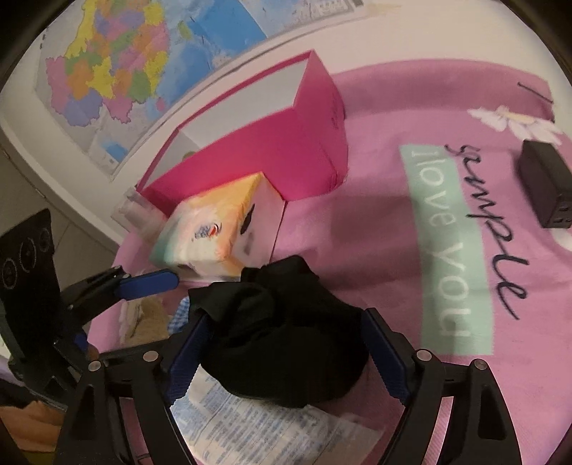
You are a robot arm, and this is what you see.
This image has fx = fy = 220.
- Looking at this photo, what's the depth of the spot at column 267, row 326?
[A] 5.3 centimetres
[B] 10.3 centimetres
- B
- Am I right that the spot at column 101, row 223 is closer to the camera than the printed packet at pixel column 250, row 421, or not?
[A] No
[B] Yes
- A
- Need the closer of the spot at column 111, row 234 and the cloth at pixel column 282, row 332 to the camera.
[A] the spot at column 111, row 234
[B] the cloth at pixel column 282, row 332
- B
